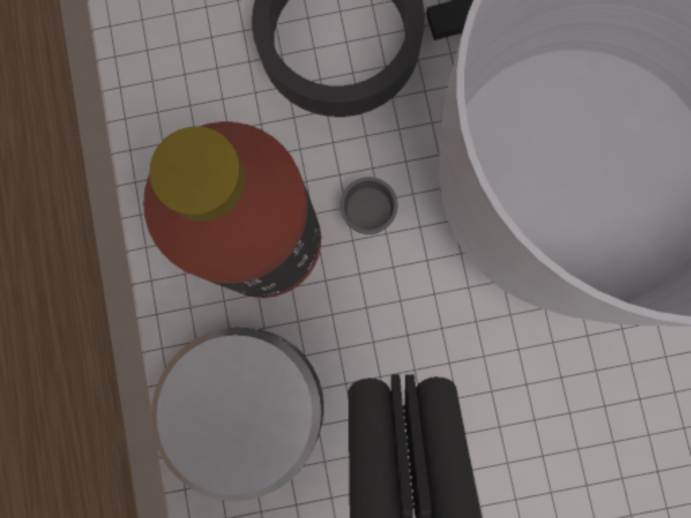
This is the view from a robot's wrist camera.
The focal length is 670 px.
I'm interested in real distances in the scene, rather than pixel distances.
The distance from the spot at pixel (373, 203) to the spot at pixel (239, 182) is 0.16 m.
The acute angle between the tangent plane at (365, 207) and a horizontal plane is 0 deg.
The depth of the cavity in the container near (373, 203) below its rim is 0.01 m.
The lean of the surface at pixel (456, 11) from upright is 90 deg.
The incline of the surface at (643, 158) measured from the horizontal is 0 deg.
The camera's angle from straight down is 7 deg.
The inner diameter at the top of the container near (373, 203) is 0.03 m.
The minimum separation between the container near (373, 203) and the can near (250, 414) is 0.07 m.
